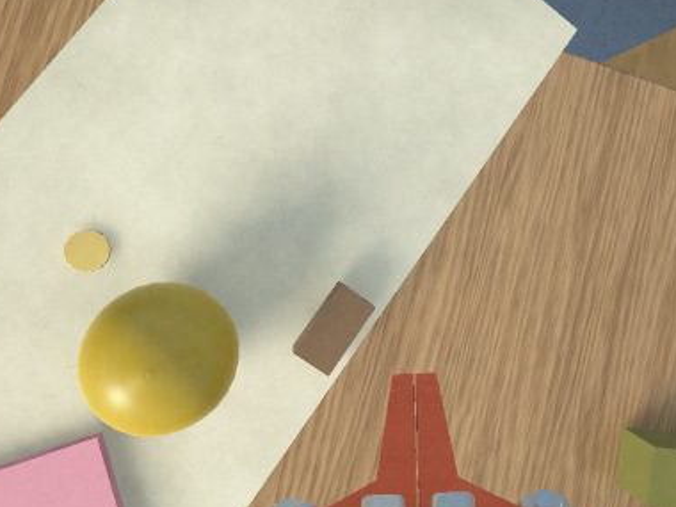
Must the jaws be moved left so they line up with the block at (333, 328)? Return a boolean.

True

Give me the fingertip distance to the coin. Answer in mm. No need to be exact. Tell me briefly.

220mm in a straight line.

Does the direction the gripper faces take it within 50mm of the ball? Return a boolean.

False

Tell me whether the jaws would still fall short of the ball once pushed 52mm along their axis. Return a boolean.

True

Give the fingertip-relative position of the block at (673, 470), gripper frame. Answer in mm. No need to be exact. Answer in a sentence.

The move is 144mm right, 136mm down and 160mm forward.

